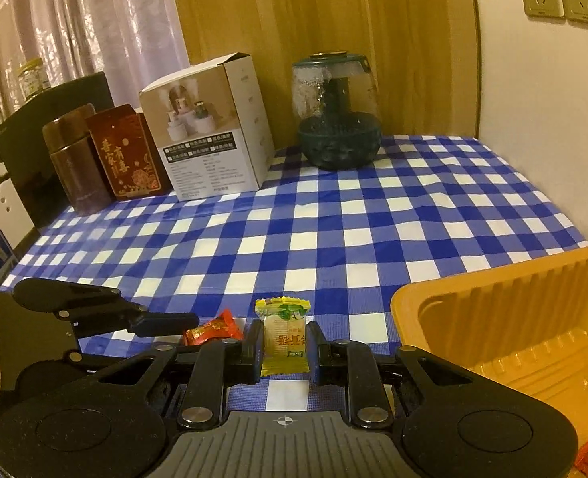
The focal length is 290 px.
1. How far does the red candy seen at (212, 331) lie from the point of view of this shot?
around 20.8 cm
2. Measure how far the red candy seen at (212, 331) and the brown canister seen at (75, 159) are from each other.
around 43.5 cm
3. Quick check: how far is the orange tray seen at (497, 312) from the point at (459, 220)?
around 17.0 cm
4. Work out how far the red box seen at (127, 155) is from the camera's viewpoint.
around 42.2 cm
5. What distance separates the orange tray seen at (497, 312) from the camera?
around 14.6 cm
6. quick check: the yellow-green wrapped candy seen at (284, 334) or the white product box seen at (204, 151) closer to cam?
the yellow-green wrapped candy
7. distance from the point at (534, 281) to the white product box seen at (204, 151)?
around 38.8 cm
8. how far away is the point at (459, 220) from the camera in this shot
around 29.3 cm
